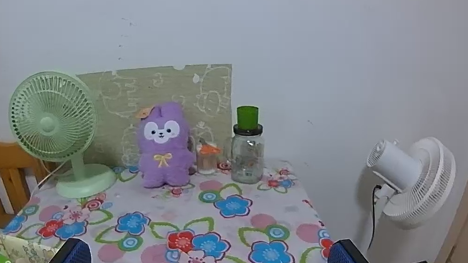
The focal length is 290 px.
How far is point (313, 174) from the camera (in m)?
0.888
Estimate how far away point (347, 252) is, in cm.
9.6
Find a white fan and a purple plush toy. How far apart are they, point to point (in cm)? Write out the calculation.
White fan: pixel (419, 175), depth ≈ 66.2 cm
Purple plush toy: pixel (165, 161), depth ≈ 70.9 cm
Difference in the image plane ≈ 71.5 cm
Depth difference = 70.9 - 66.2 = 4.7 cm
Total distance = √(difference in the image plane² + depth difference²) = √(71.5² + 4.7²) = 71.7 cm
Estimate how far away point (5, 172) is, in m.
0.824
